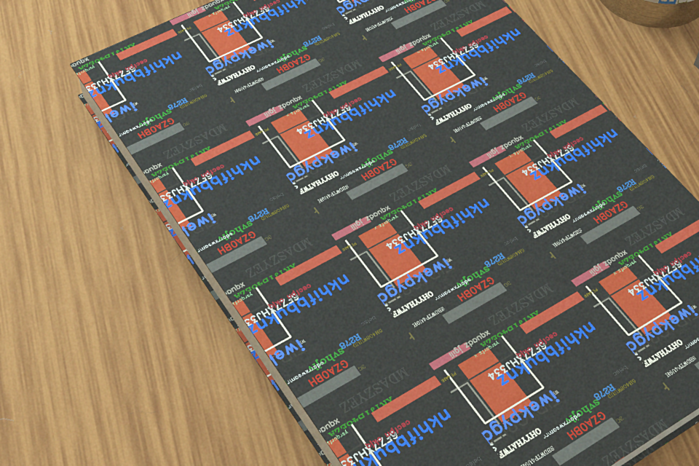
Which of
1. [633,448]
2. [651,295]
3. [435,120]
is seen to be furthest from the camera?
[435,120]

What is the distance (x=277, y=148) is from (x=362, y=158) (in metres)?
0.033

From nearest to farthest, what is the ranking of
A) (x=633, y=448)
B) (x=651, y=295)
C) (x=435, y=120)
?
1. (x=633, y=448)
2. (x=651, y=295)
3. (x=435, y=120)

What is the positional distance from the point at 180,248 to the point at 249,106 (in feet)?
0.204

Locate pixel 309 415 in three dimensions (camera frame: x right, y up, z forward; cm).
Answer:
(-1.3, -6.1, 39.8)

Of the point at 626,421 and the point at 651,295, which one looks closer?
the point at 626,421

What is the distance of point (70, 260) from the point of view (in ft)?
1.485

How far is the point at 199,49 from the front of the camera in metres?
0.485

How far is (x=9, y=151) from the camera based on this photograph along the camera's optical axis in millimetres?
480

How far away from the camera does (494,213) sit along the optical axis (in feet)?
1.456

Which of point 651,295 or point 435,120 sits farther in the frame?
point 435,120

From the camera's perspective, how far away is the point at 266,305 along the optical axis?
1.379ft

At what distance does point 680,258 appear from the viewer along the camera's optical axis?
17.11 inches

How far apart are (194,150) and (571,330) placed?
157mm

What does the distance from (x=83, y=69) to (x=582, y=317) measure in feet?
0.715

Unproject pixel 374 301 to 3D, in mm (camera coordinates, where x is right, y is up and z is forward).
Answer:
(9, -24, 422)

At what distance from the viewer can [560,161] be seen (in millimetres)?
458

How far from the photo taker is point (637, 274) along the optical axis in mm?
431

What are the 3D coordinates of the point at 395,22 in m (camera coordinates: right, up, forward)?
(0.019, 0.087, 0.495)

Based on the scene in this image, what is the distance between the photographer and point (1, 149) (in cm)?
48.0

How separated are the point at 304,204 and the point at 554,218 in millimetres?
92

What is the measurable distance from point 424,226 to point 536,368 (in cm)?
6.8
